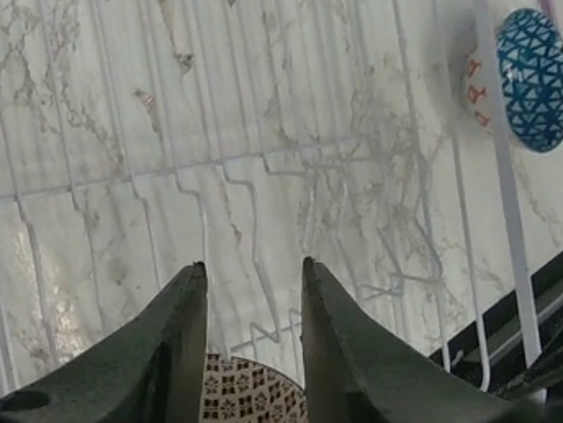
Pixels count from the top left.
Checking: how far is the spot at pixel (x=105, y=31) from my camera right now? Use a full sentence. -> The camera sees the spot at pixel (x=105, y=31) at a depth of 35.5 cm.
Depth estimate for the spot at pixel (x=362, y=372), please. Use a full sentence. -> The spot at pixel (x=362, y=372) has a depth from the camera of 8.5 cm.
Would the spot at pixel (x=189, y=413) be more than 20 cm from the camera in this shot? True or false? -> false
